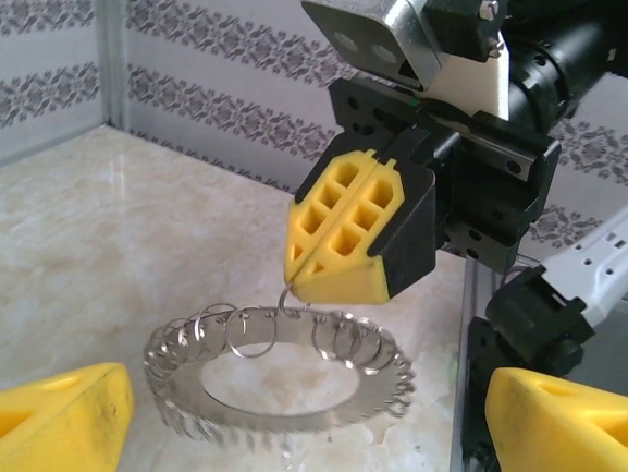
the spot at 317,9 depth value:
14 cm
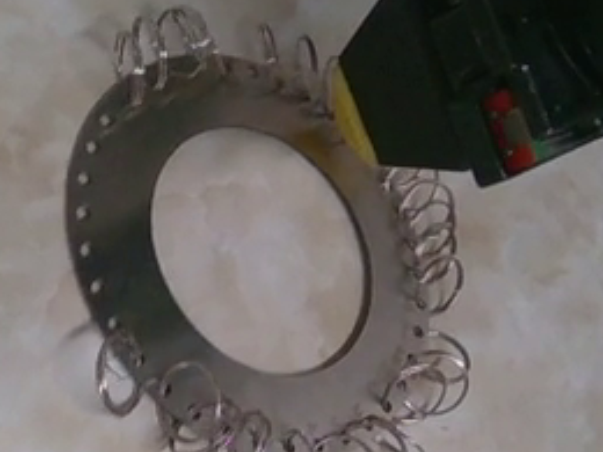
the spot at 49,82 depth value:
27 cm
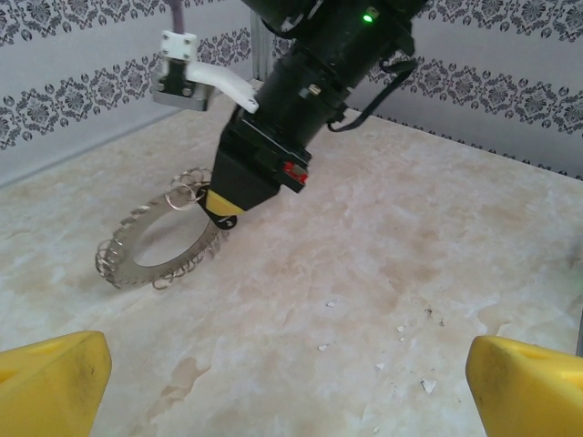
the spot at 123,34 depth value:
62 cm
